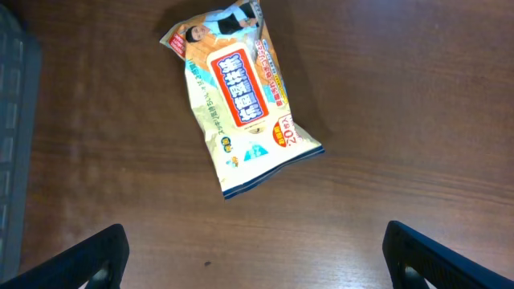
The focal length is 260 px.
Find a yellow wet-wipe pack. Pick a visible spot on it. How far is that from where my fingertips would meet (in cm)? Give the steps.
Where the fingertips would meet: pixel (255, 237), depth ≈ 9.5 cm
Yellow wet-wipe pack: pixel (255, 140), depth ≈ 31.9 cm
Ahead = object depth - fingertip depth = 31.9 - 9.5 = 22.4 cm
Right of the fingertips ≈ -0.1 cm
Down from the fingertips ≈ -3.9 cm
Straight-line distance = sqrt(ahead^2 + right^2 + down^2) = sqrt(22.4^2 + (-0.1)^2 + (-3.9)^2) = 22.7 cm
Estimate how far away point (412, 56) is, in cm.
36.7
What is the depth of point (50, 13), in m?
0.33
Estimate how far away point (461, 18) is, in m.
0.37
